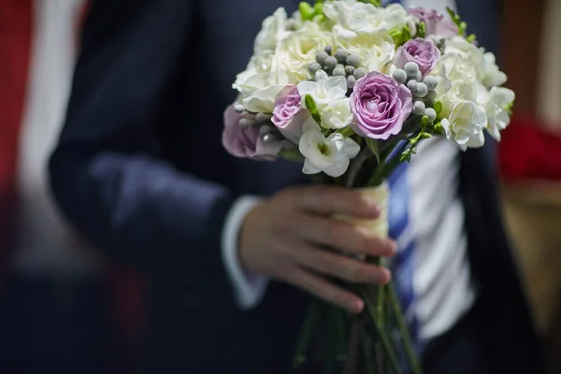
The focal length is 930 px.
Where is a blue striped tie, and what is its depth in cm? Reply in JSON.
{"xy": [403, 248], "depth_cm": 119.7}
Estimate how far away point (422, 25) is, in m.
0.966
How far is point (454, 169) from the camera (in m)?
1.290
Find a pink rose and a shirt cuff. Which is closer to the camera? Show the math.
Pink rose: at (380, 106), depth ~ 90.9 cm
Shirt cuff: at (231, 259), depth ~ 117.9 cm
Compare the depths: 90.9 < 117.9
Answer: pink rose
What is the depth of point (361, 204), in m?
1.026
